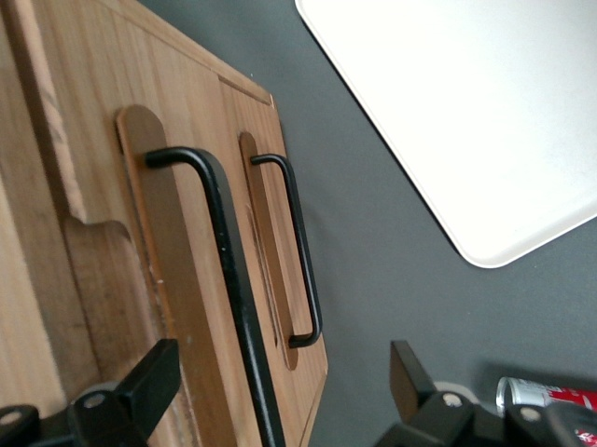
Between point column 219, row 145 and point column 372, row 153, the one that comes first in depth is point column 219, row 145.
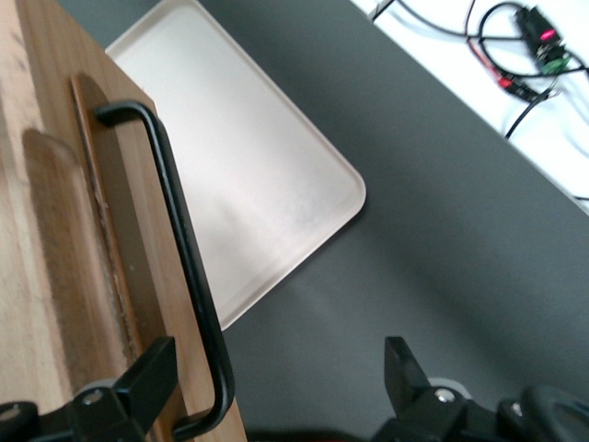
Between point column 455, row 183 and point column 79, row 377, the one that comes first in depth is point column 79, row 377.
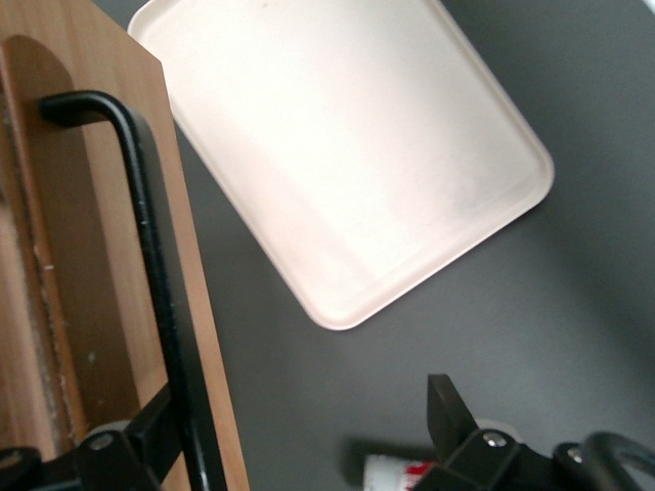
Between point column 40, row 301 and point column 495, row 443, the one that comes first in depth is point column 495, row 443.
